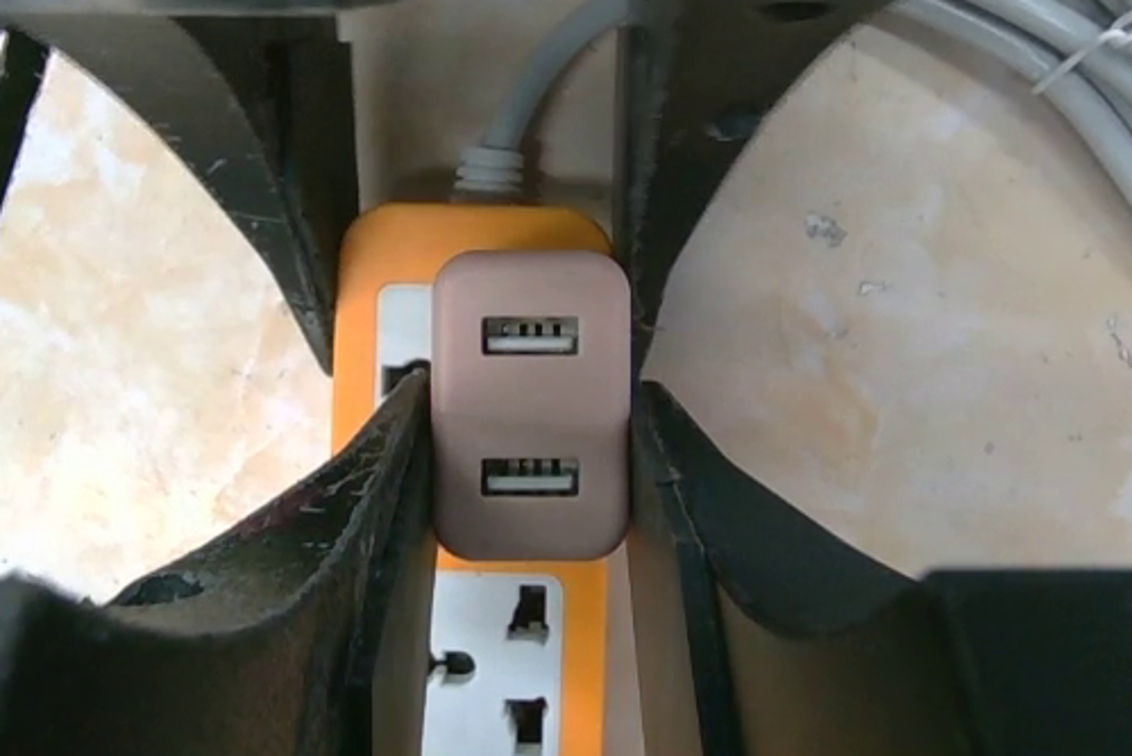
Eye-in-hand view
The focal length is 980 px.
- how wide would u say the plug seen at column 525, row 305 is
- 0.025 m
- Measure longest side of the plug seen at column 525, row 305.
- 0.039 m
